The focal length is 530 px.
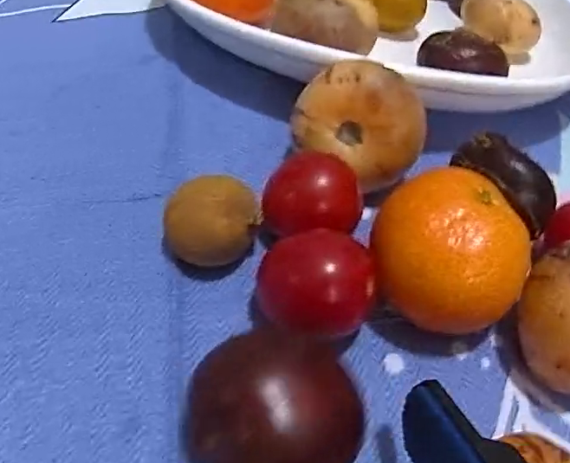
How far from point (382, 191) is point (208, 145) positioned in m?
0.068

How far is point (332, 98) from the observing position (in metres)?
0.170

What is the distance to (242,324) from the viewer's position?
0.495 ft

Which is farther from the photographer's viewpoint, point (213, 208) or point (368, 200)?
point (368, 200)

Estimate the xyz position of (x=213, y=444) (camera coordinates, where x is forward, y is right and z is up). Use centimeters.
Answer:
(10.2, -1.3, -4.3)

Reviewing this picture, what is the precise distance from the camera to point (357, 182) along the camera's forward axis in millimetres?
163

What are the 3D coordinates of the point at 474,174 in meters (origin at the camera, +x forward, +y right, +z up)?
(0.143, 0.054, 0.016)

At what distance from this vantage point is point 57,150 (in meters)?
0.195

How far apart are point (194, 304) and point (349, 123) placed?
0.076 meters

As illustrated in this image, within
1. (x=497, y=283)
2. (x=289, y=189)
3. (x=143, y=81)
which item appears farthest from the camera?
(x=143, y=81)

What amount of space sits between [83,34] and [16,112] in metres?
0.077

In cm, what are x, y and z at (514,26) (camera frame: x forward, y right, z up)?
(24.3, 12.2, 10.3)

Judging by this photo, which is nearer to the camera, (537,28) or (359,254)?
(359,254)

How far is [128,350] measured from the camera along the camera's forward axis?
14.1 centimetres

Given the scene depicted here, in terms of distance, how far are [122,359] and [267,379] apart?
0.176 feet

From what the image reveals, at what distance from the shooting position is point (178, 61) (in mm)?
245

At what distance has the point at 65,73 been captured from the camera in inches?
9.22

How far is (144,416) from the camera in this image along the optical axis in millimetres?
128

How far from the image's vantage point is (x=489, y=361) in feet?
0.491

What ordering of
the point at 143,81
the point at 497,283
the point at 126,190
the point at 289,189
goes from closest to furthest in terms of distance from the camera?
the point at 497,283
the point at 289,189
the point at 126,190
the point at 143,81

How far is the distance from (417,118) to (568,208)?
6.1 cm

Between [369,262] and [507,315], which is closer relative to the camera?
[369,262]

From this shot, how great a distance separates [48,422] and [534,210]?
15.6 cm
